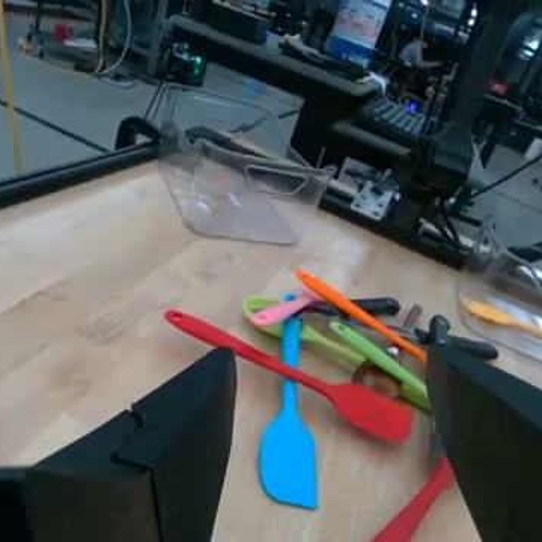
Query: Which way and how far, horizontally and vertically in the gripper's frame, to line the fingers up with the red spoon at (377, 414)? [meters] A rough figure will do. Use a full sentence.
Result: The alignment correction needed for the red spoon at (377, 414) in the tool frame is 0.06 m right and 0.17 m down.
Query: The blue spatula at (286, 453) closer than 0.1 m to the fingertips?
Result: No
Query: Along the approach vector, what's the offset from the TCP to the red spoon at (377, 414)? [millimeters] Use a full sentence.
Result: The axial distance from the jaws to the red spoon at (377, 414) is 213 mm.
